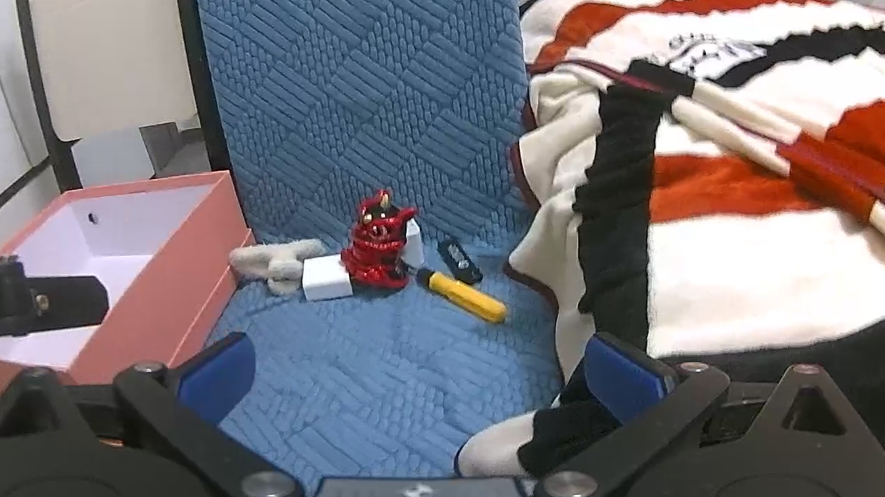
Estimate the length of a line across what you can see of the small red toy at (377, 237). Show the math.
Real span ≈ 10.0 cm
Opposite edges: (372, 286), (384, 189)
Span in the image = √((384 - 372)² + (286 - 189)²) = 98 px
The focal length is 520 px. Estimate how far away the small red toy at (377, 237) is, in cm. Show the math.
Depth = focal length × real span / span in the image = 520 × 10.0 / 98 = 53.1 cm
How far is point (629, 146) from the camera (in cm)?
39.9
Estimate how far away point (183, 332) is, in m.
0.474
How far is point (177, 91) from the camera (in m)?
0.606
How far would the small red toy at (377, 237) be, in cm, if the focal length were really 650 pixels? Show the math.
Depth = focal length × real span / span in the image = 650 × 10.0 / 98 = 66.3 cm
